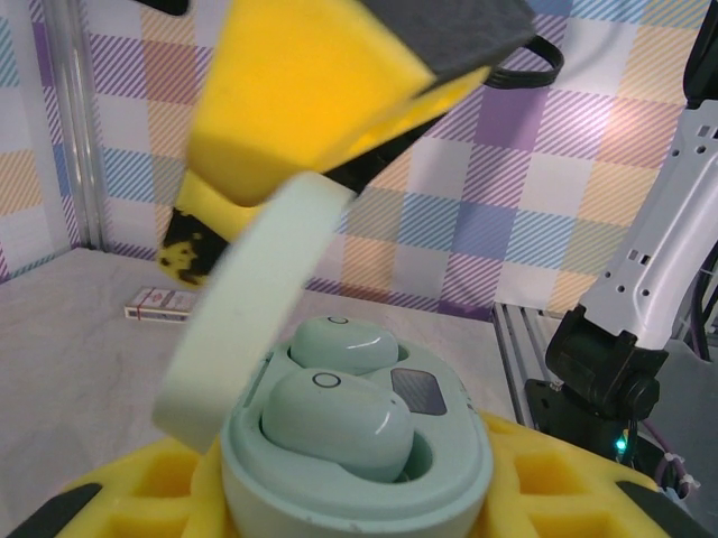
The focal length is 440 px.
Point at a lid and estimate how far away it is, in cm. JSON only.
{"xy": [252, 304], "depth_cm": 5.9}
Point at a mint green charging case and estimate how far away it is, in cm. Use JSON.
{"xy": [325, 489], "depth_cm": 4.9}
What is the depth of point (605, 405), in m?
0.370
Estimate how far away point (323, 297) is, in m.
0.694
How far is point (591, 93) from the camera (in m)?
0.610
